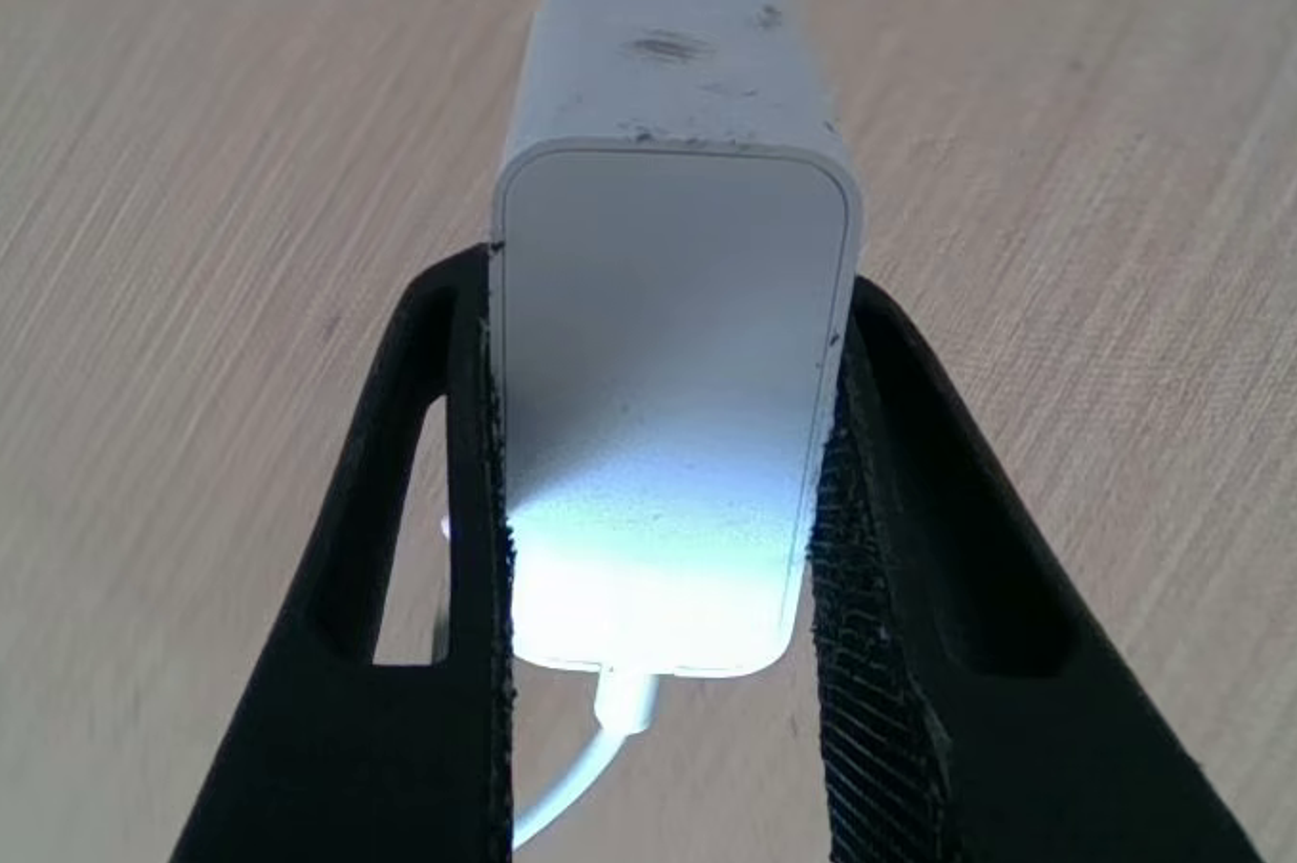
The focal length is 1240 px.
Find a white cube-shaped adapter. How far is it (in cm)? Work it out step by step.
Position in the image: (677, 191)
Opposite edges: (492, 315), (841, 334)
Size in the image = √((841 − 492)² + (334 − 315)²) = 350 px
Physical size ≈ 2.9 cm
Distance from the camera = focal length × physical size ÷ size in the image = 1240 × 2.9 ÷ 350 = 10.3 cm
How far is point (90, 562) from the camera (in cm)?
32.1
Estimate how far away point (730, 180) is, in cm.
9.8
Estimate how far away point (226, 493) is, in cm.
31.6
